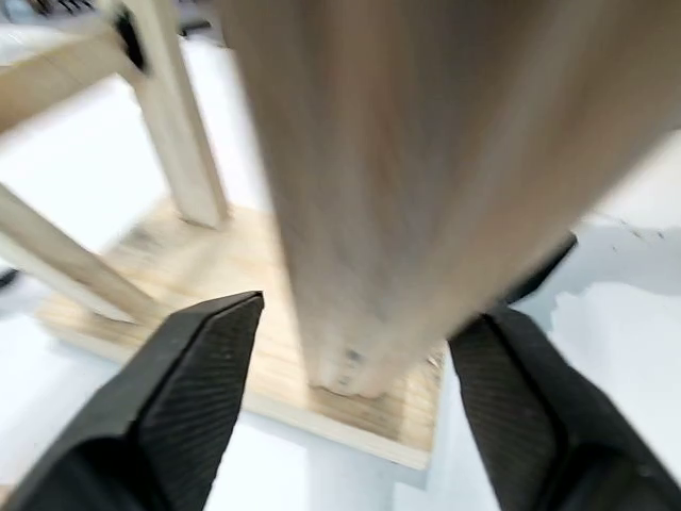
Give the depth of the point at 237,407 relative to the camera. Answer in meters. Estimated at 0.080 meters.
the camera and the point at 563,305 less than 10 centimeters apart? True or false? False
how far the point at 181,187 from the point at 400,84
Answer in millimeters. Just about 231 millimeters.
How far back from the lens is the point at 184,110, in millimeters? Close to 186 millimeters.
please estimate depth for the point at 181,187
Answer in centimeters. 22.9 centimeters from the camera.
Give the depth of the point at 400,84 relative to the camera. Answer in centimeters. 3.8 centimeters or so.
